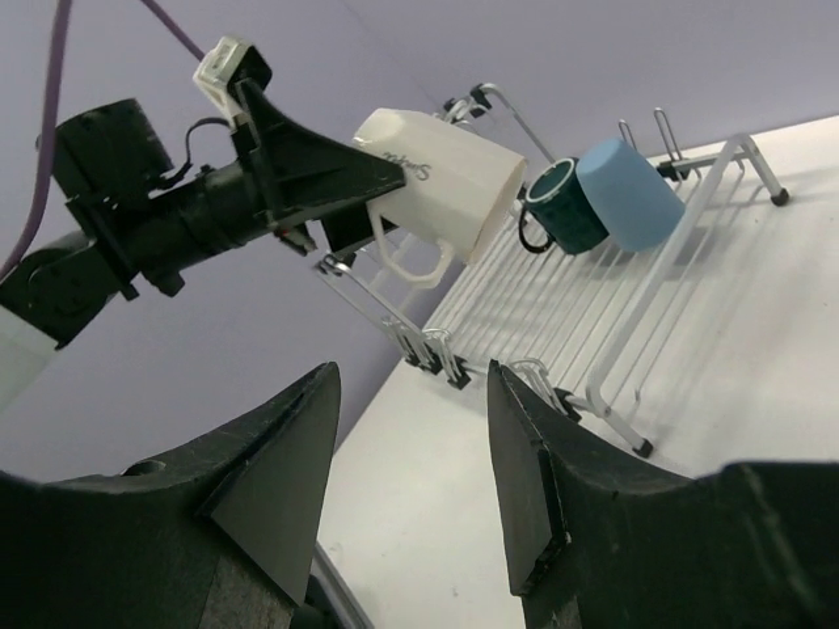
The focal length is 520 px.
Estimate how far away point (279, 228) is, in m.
0.35
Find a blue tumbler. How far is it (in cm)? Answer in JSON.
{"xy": [629, 194], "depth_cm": 50.7}
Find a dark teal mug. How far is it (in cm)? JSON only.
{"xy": [561, 207], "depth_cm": 58.4}
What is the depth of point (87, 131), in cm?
33.2
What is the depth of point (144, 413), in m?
0.73
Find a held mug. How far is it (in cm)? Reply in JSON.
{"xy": [439, 177], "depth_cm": 33.3}
